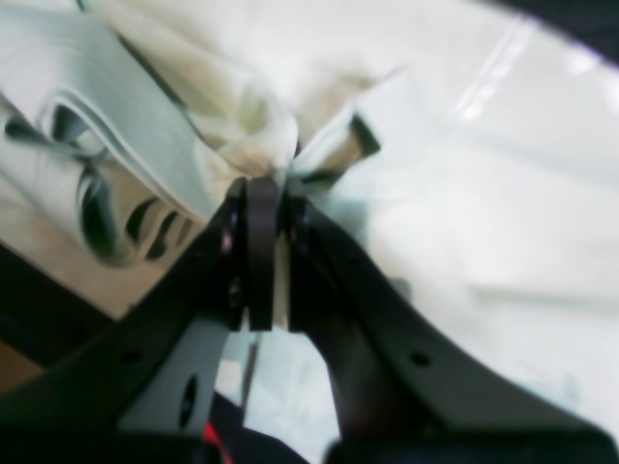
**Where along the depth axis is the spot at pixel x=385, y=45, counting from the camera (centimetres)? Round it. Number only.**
13

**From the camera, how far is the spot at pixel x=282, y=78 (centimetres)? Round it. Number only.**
14

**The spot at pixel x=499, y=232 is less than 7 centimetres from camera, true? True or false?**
False.

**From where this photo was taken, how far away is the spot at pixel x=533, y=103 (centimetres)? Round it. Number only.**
12

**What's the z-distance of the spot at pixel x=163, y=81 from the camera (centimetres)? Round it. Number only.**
14

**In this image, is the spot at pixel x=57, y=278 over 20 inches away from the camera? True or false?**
False.

